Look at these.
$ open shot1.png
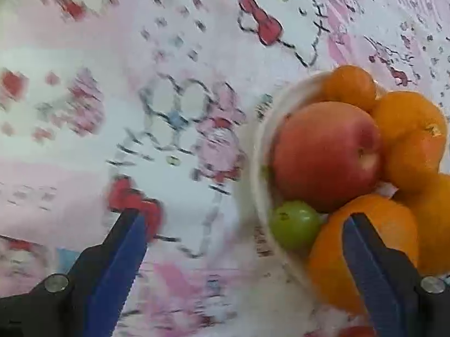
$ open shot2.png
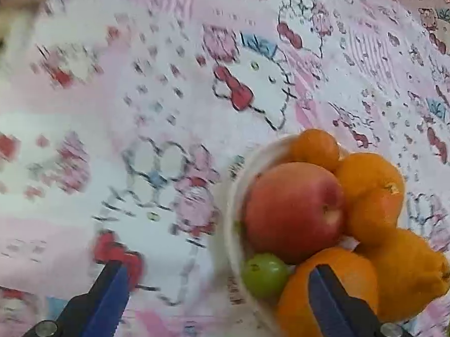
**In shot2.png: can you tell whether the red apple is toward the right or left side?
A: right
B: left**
A

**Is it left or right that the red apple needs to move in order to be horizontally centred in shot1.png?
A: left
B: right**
A

